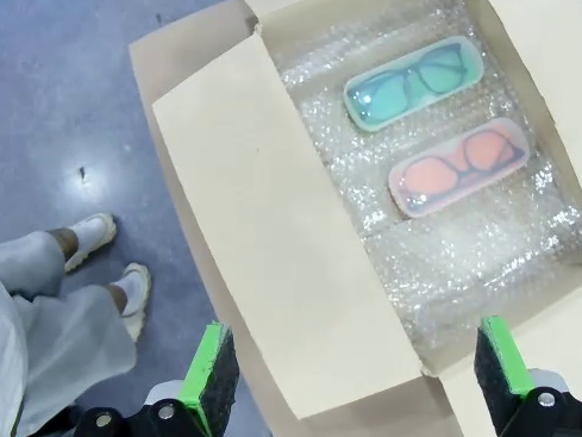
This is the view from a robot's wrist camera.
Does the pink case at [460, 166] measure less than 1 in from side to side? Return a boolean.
False
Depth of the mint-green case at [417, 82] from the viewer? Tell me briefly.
Looks like 18.0 in.
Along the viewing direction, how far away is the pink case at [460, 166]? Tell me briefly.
Roughly 18.5 in from the viewpoint.
